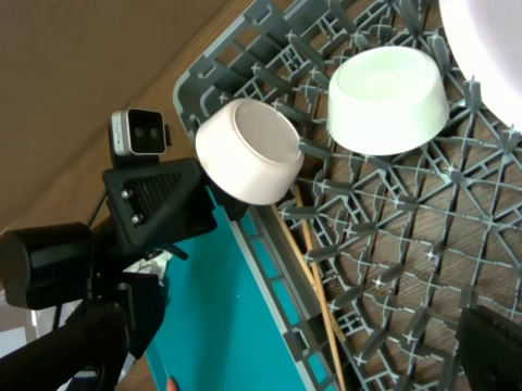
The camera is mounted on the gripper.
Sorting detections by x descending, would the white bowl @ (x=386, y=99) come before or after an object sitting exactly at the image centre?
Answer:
Before
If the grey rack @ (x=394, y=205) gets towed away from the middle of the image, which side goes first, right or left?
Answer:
Right
